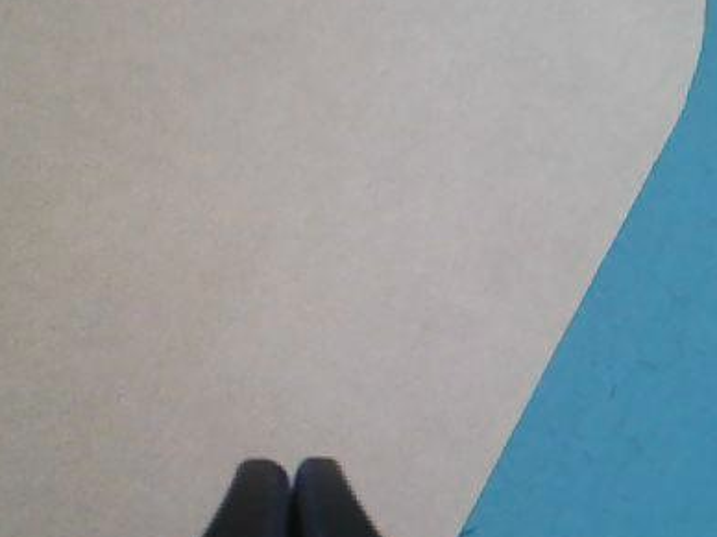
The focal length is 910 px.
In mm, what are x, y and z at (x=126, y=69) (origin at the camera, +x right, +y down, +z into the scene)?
(-87, -75, 337)

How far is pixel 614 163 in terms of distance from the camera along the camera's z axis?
358 millimetres

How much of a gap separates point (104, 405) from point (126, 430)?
12mm

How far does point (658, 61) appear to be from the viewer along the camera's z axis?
37.5cm

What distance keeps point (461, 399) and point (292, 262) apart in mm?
76

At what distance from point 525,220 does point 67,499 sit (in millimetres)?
190

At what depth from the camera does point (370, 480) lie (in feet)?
1.005

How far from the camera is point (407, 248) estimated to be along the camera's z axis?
0.334 meters

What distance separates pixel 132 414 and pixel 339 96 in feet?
0.465

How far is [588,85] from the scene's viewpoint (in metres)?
0.367

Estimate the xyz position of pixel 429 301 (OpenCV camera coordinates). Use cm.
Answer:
(2.5, 1.2, 33.0)

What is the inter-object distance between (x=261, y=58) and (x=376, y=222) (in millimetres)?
78

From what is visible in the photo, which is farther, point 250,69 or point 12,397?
point 250,69

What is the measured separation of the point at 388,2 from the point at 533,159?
0.084m

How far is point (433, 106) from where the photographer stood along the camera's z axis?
1.159 feet

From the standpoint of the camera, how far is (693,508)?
323mm

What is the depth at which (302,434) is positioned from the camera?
307mm

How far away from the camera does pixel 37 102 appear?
1.073 ft

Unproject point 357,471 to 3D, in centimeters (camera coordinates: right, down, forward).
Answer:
(0.0, 6.8, 30.7)

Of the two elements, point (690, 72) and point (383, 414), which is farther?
point (690, 72)
